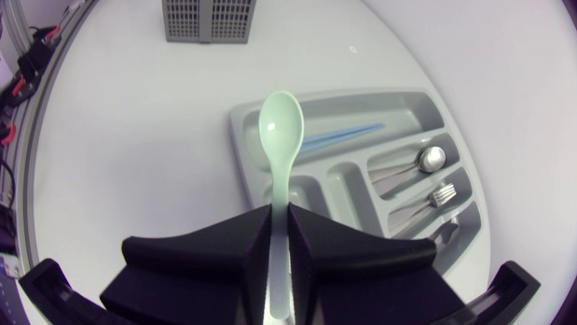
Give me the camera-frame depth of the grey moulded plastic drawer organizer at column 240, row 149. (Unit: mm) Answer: 204
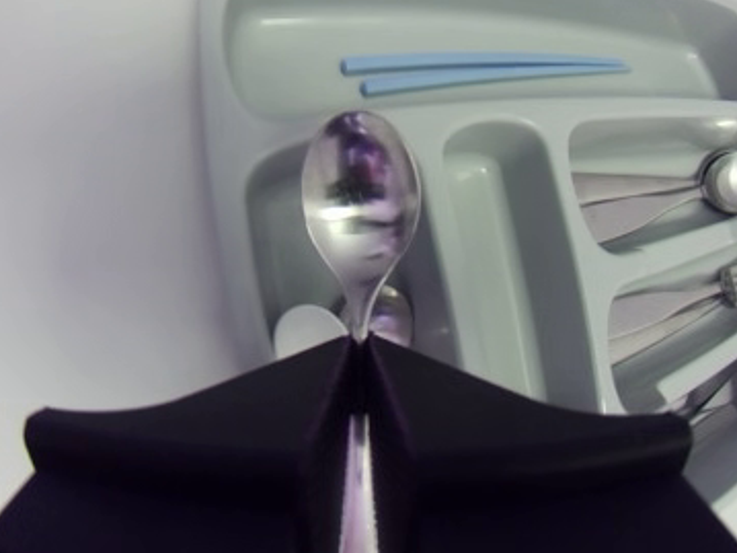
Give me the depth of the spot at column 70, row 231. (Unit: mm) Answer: 154
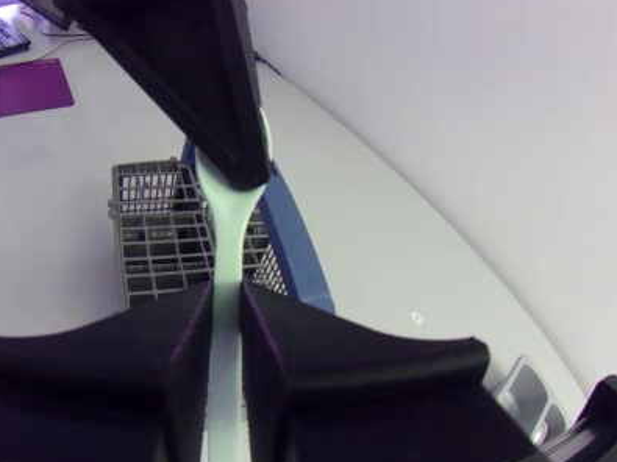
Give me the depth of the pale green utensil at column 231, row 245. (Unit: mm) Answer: 111
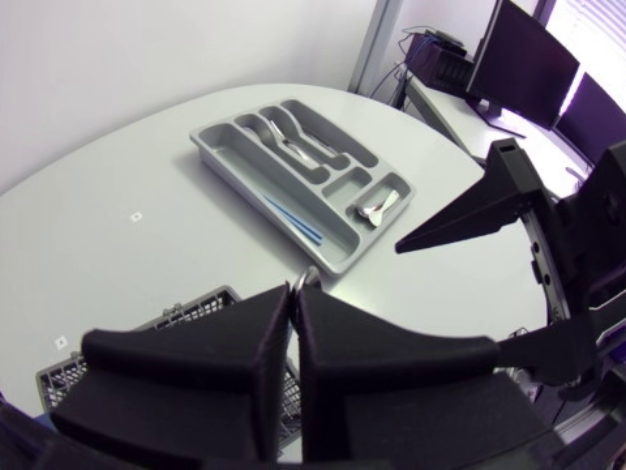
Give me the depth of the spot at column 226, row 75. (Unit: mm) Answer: 697
